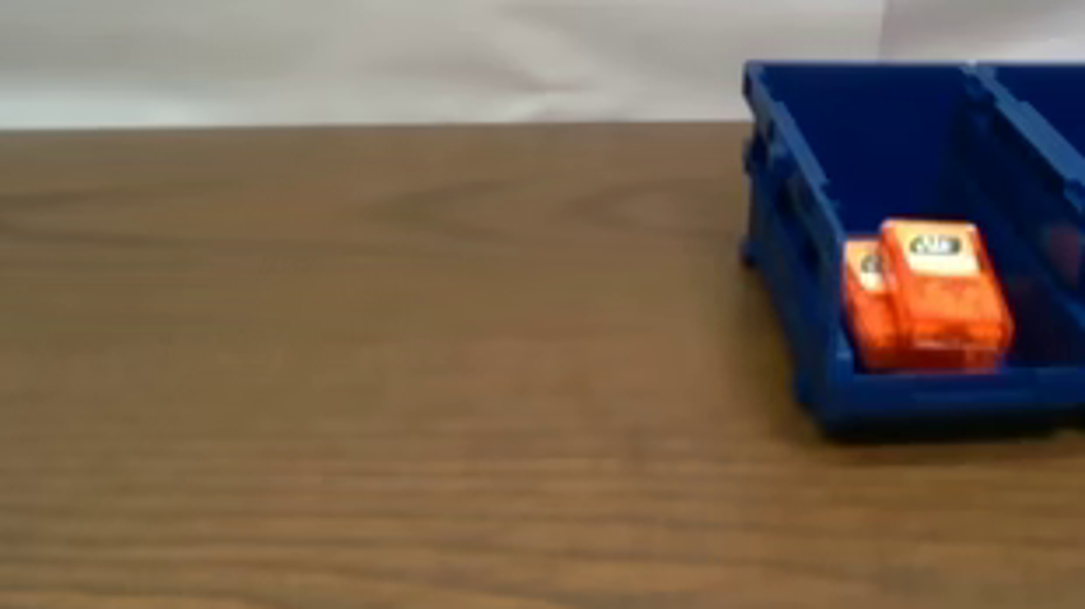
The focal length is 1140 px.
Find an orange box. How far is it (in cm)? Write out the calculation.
Position in the image: (957, 327)
Endpoints: (894, 294), (999, 294)
Span in pixels = 999 - 894 = 105 px
Actual span: about 3.6 cm
Depth = focal length * actual span / span in pixels = 1140 * 3.6 / 105 = 39.1 cm
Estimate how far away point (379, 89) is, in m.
0.587
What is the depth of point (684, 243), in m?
0.508
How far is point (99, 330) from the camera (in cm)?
43.4
